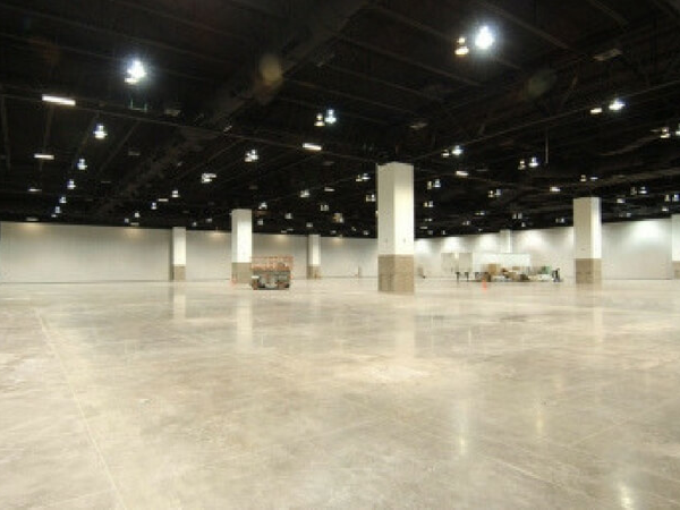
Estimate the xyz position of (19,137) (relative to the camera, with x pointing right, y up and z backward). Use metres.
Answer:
(-15.53, 5.69, -21.83)

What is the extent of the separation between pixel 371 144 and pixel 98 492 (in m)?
21.1

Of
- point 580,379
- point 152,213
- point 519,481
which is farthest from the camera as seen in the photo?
point 152,213

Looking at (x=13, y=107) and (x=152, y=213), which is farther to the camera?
(x=152, y=213)

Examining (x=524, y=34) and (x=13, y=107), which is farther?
(x=13, y=107)

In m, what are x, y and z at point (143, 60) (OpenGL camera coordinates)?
(-6.05, 5.98, -13.92)

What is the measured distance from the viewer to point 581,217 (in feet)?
122

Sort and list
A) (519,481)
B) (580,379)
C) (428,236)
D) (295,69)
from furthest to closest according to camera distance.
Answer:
(428,236)
(295,69)
(580,379)
(519,481)

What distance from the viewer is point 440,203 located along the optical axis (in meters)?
43.8

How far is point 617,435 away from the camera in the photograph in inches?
164

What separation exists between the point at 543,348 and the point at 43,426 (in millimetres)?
8026

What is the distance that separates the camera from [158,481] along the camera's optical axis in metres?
3.25

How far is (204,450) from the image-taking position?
3.82 m

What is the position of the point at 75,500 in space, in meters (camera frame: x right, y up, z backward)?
(-1.75, -1.62, -2.98)

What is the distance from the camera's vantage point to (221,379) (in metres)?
6.40

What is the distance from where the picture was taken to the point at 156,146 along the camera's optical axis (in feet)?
75.8

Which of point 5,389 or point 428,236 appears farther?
point 428,236

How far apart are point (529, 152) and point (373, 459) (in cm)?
2549

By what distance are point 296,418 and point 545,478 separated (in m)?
2.36

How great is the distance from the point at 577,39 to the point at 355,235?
60832 millimetres

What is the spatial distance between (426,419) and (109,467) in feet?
9.45

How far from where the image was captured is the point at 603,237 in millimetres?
57882

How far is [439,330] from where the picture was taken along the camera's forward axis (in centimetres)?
1127
